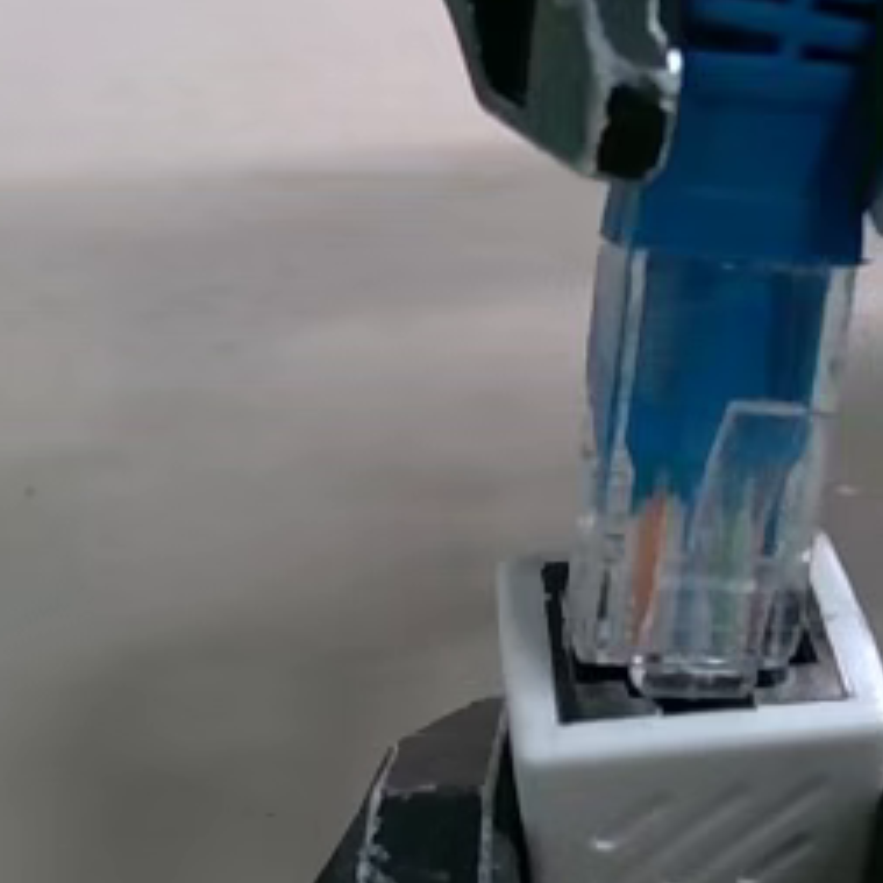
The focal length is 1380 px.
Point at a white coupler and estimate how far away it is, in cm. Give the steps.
Pixel: (699, 874)
Endpoints: (524, 838), (875, 807)
Size in pixels = √((875 - 524)² + (838 - 807)²) = 352 px
Actual size ≈ 2.0 cm
Distance from the camera = focal length × actual size / size in pixels = 1380 × 2.0 / 352 = 7.8 cm
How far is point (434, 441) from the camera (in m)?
0.237
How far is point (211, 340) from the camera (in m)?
0.262
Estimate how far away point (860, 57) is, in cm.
7.0
